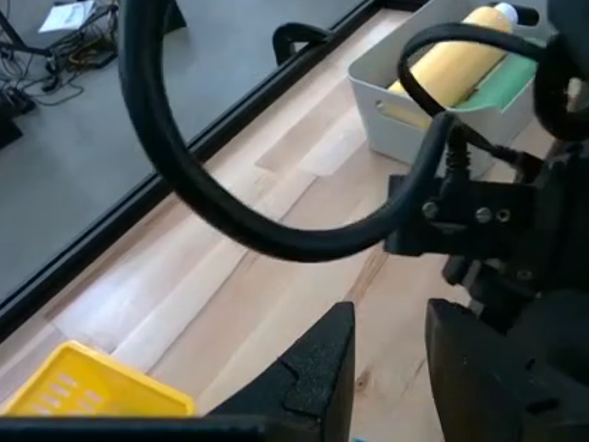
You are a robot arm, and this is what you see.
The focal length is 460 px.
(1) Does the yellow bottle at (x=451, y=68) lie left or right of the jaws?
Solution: Right
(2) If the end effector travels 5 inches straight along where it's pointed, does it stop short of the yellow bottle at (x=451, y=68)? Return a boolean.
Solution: True
